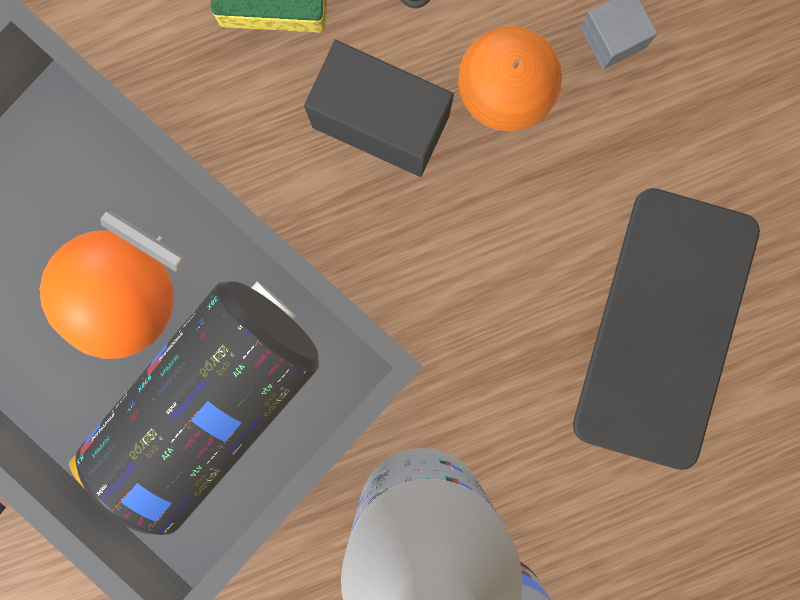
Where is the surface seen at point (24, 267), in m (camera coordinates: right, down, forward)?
(-0.226, -0.020, 0.624)

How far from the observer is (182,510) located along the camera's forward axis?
0.521 metres

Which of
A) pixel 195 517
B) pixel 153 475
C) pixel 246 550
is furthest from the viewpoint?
pixel 195 517

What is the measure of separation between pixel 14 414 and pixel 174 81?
0.729 ft

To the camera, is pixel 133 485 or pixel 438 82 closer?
pixel 133 485

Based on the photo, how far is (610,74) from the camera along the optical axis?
24.91 inches

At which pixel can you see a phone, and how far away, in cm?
(666, 328), 61.7 cm

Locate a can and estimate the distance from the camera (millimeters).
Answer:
(195,409), 497 millimeters

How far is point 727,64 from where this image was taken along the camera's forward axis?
63.3 centimetres

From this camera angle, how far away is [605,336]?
617 mm

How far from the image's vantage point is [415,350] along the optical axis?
2.050 ft

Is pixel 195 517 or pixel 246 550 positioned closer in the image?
pixel 246 550

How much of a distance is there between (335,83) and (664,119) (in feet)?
0.674

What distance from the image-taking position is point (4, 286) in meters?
0.624

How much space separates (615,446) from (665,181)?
16.3 centimetres

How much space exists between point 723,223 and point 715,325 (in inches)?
2.41

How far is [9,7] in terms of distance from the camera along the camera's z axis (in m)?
0.559

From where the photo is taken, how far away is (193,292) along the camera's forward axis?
24.55 inches

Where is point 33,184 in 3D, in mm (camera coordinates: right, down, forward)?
(-221, -70, 627)
